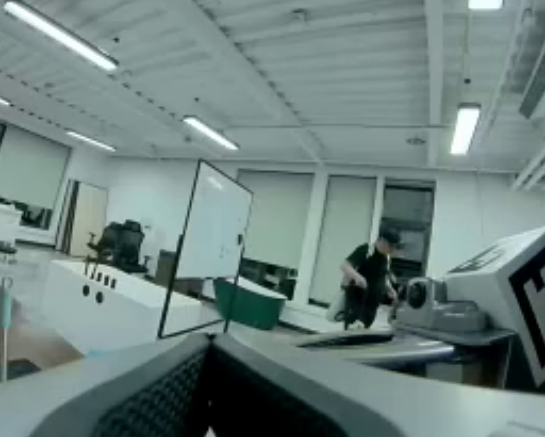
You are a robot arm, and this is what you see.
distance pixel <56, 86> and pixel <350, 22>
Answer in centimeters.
Close to 415.8 centimeters.

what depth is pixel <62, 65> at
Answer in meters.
About 2.847 meters from the camera.

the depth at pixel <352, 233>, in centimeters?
490.8 centimeters, roughly.

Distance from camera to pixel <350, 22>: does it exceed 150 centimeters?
Yes.

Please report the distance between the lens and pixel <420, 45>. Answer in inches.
It's 92.5 inches away.

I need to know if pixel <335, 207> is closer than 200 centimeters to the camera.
No.

